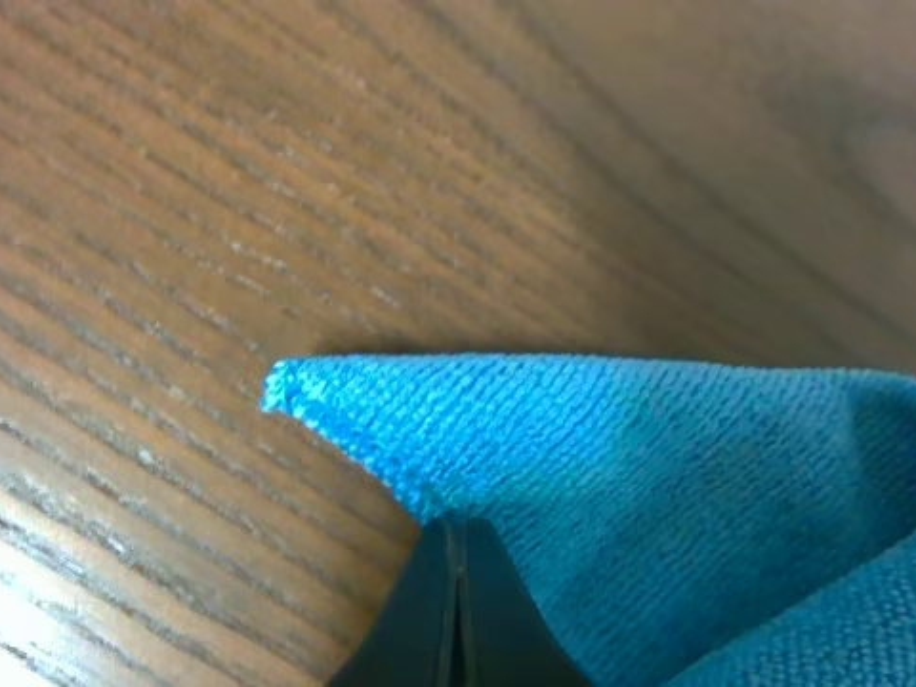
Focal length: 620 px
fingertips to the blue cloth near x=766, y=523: 6.1 cm
